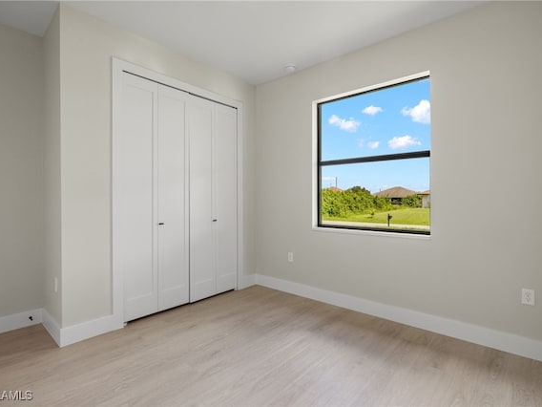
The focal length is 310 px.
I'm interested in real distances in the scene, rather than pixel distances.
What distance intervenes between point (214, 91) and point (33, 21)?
1.68 meters

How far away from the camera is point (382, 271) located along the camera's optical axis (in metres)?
2.96

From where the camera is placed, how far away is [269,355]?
224 cm

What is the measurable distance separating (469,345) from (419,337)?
0.36 m

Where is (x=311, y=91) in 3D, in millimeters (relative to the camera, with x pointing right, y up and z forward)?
(468, 1291, 3518)

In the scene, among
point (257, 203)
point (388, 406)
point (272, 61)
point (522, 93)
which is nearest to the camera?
point (388, 406)

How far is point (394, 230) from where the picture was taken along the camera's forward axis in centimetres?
299

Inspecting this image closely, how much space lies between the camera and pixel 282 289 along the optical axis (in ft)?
12.5

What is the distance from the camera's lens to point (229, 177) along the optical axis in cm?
378

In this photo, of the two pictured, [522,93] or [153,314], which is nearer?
[522,93]

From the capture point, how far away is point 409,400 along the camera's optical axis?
1733 mm

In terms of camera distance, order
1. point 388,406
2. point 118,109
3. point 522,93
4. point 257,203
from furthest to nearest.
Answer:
point 257,203, point 118,109, point 522,93, point 388,406

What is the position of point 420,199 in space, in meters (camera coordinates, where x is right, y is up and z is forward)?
(1.39, 0.04, 2.85)

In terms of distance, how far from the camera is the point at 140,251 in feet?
9.48

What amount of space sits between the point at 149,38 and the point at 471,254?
345cm

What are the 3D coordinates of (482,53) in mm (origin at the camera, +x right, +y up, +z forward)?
(1662, 1181, 2397)

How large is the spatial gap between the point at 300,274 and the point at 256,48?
2.53m

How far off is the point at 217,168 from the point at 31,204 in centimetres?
181

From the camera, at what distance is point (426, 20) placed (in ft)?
8.55

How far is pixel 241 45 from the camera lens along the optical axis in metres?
3.03

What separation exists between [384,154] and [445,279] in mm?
1299

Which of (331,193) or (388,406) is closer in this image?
(388,406)

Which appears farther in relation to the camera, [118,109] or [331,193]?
[331,193]
